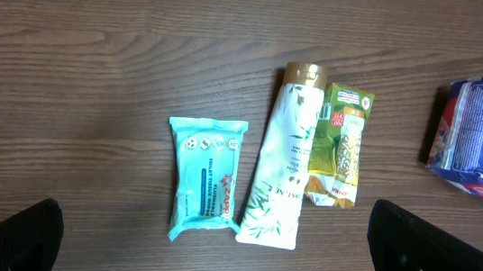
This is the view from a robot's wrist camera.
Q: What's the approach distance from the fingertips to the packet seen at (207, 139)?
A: 0.202 m ahead.
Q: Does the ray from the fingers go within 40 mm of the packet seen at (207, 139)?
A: Nope
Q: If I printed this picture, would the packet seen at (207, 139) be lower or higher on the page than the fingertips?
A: The packet seen at (207, 139) is higher in the picture.
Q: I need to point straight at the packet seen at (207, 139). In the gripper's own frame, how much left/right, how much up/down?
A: Move 0.003 m left and 0.093 m down.
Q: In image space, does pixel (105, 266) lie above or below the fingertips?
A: In the image, pixel (105, 266) is below the fingertips.
